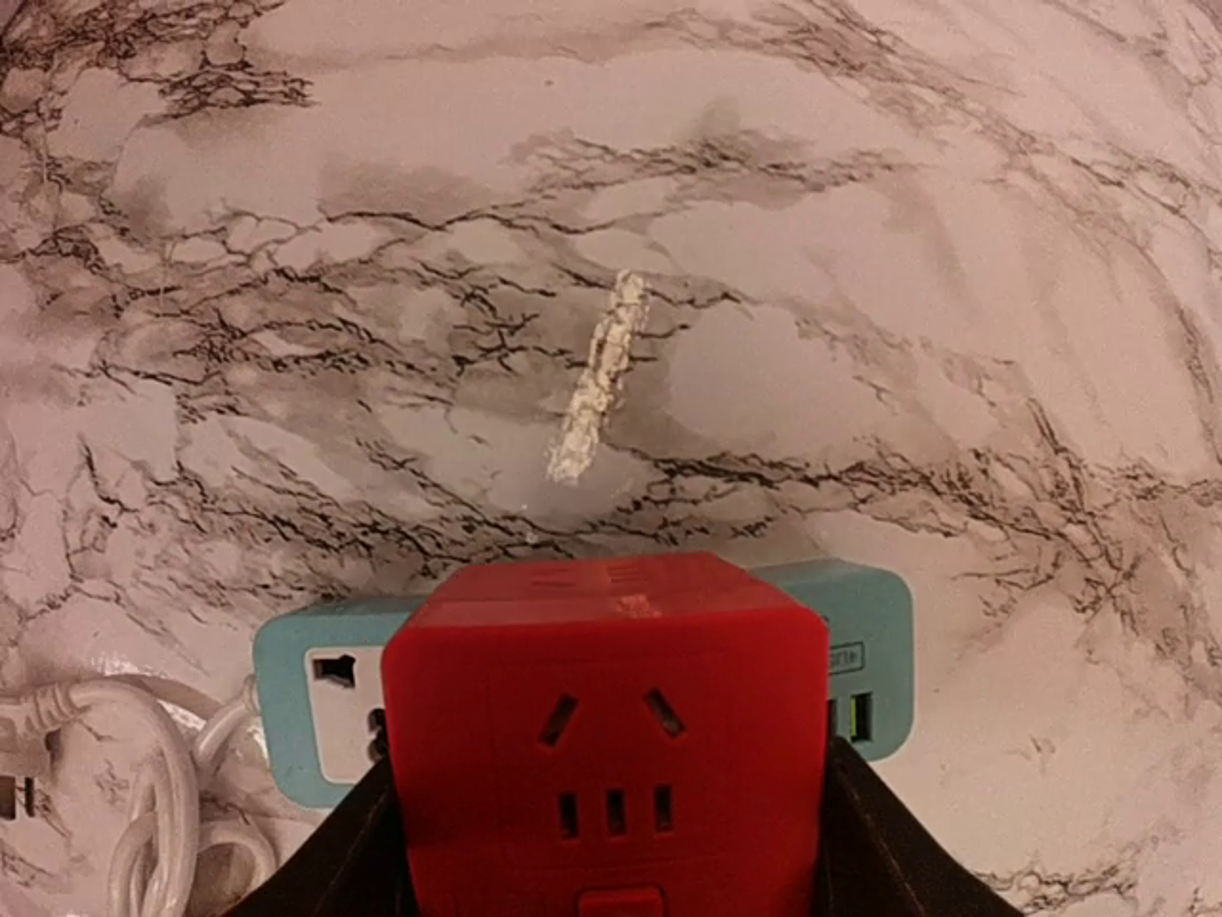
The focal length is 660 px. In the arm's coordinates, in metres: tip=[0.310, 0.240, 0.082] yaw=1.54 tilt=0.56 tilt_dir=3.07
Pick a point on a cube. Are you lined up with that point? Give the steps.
Cube: pixel (610, 734)
Spot straight below the gripper: (602, 788)
Gap right in the picture ≈ 0.001 m
Gap up in the picture ≈ 0.014 m
Picture right, in the arm's axes = (cos(yaw), sin(yaw)) = (cos(1.54), sin(1.54)) = (0.031, 1.000)
Picture up, in the arm's axes = (-sin(yaw), cos(yaw)) = (-1.000, 0.031)
Move = gap right * picture right + gap up * picture up = 0.001 * (0.031, 1.000) + 0.014 * (-1.000, 0.031) = (-0.014, 0.001) m
Target = tip + move = (0.310, 0.240) + (-0.014, 0.001) = (0.296, 0.241) m
Length of the move = sqrt((-0.014)^2 + 0.001^2) = 0.014 m
Lined up (within 0.02 m)? 0.014 < 0.02, so yes
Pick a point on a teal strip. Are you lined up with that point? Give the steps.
Teal strip: pixel (314, 700)
Spot straight below the gripper: (602, 788)
Gap right in the picture ≈ -0.066 m
Gap up in the picture ≈ 0.000 m
Picture right, in the arm's axes = (cos(yaw), sin(yaw)) = (cos(1.54), sin(1.54)) = (0.031, 1.000)
Picture up, in the arm's axes = (-sin(yaw), cos(yaw)) = (-1.000, 0.031)
Move = gap right * picture right + gap up * picture up = -0.066 * (0.031, 1.000) + 0.000 * (-1.000, 0.031) = (-0.002, -0.066) m
Target = tip + move = (0.310, 0.240) + (-0.002, -0.066) = (0.308, 0.174) m
Length of the move = sqrt((-0.002)^2 + (-0.066)^2) = 0.066 m
Lined up (within 0.02 m)? 0.066 >= 0.02, so no
